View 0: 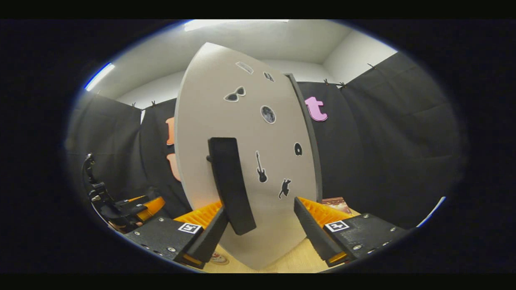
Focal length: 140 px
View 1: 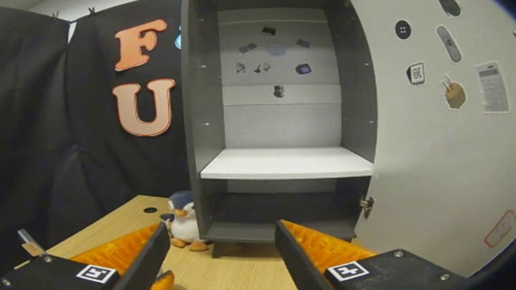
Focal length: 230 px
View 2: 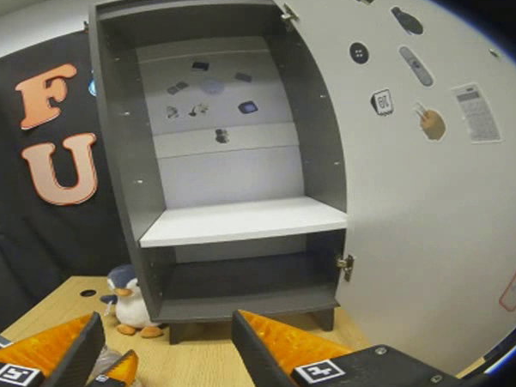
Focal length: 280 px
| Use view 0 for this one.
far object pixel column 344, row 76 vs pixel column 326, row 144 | pixel column 344, row 76 |
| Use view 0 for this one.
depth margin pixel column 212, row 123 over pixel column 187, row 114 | 2.1 cm |
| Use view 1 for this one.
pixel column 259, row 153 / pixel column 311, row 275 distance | 59.1 cm |
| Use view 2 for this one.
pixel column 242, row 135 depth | 75.7 cm |
